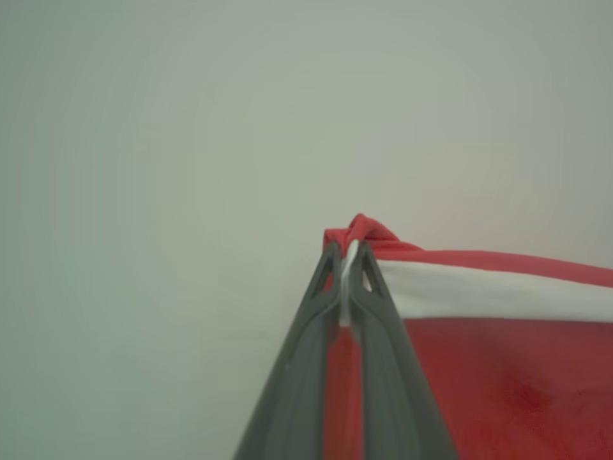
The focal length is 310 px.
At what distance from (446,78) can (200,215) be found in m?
0.245

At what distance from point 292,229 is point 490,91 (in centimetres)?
24.1

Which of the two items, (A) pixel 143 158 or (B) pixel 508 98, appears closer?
(A) pixel 143 158

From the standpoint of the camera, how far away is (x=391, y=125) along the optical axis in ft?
0.757

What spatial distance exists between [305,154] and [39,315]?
195mm

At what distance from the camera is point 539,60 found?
0.947ft

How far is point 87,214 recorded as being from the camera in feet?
0.642

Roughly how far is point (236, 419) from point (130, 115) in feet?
0.719

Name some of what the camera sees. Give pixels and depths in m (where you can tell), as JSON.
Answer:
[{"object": "plain pale wall", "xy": [188, 128], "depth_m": 0.198}, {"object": "garment", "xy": [525, 358]}]

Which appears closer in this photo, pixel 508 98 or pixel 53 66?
pixel 53 66

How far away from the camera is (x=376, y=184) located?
0.737 feet

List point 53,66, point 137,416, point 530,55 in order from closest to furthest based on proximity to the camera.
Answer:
point 53,66 → point 137,416 → point 530,55

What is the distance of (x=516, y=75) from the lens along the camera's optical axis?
287 millimetres

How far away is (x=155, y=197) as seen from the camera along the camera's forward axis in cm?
20.1

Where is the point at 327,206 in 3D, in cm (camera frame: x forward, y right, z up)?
(21.9, 1.5, 1.7)

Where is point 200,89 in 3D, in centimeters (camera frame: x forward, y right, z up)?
(19.6, -6.3, 8.5)

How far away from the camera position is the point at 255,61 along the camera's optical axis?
19.9 cm

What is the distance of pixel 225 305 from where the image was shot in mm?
218
